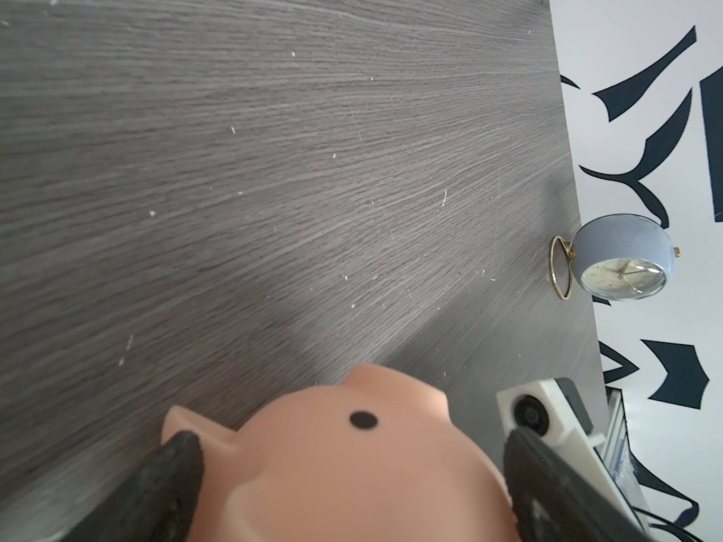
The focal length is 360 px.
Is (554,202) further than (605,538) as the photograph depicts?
Yes

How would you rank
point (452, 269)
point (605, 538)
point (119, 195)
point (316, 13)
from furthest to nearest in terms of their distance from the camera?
1. point (452, 269)
2. point (316, 13)
3. point (119, 195)
4. point (605, 538)

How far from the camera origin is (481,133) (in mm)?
295

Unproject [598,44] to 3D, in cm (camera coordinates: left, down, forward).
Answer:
(-32.1, -28.9, 47.9)

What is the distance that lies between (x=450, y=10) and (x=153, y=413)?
0.308 m

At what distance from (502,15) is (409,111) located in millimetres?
208

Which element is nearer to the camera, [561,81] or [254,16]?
[254,16]

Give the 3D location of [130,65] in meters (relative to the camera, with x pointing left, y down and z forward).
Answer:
(0.077, -0.064, 0.111)

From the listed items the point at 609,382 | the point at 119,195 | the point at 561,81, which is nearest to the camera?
the point at 119,195

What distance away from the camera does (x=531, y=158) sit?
0.383m

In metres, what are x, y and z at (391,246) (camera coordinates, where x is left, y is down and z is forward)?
(-0.017, -0.014, 0.206)

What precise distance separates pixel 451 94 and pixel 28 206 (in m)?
0.256

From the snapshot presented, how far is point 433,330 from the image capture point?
0.235m

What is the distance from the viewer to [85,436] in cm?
10.4

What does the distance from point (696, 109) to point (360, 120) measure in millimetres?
500

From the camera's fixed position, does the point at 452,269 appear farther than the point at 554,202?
No

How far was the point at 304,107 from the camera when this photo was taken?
163 mm

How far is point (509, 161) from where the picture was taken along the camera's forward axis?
0.337m

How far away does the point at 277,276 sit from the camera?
0.151 metres

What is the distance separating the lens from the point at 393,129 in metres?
0.210

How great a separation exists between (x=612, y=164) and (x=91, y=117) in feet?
2.032

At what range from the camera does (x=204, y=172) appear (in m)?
0.129

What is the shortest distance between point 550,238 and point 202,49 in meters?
0.400
